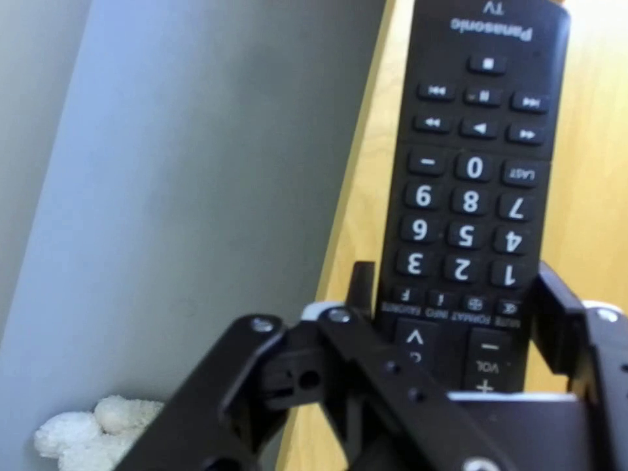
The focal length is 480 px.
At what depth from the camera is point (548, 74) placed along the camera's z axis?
13.6cm

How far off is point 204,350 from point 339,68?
317mm

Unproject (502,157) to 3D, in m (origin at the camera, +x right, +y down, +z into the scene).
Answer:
(0.056, -0.023, 0.138)

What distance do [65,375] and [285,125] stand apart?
0.31 metres

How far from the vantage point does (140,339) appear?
469 mm

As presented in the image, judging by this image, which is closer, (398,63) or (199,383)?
(199,383)

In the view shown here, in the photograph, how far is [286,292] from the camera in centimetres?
49.8

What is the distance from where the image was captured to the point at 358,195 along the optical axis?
0.854 feet

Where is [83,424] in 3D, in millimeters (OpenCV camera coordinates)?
(-200, 166, 440)

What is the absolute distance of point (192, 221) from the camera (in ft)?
1.57

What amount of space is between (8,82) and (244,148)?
0.20 m

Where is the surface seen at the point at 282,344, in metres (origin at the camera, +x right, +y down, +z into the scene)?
(-0.007, 0.026, 0.114)

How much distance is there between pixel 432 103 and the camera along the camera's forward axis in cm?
14.0

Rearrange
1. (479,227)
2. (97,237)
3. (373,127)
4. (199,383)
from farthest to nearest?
(97,237) → (373,127) → (479,227) → (199,383)

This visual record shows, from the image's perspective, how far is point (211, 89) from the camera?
477 mm

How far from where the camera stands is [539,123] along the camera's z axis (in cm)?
13.7

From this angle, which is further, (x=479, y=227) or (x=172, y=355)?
(x=172, y=355)

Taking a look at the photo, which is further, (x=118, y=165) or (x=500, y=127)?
(x=118, y=165)

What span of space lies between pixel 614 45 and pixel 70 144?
0.44m

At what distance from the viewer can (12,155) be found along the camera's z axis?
0.38 meters

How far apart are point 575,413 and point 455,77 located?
9.6cm

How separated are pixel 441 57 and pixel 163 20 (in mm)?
399

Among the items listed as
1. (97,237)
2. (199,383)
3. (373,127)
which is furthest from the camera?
(97,237)
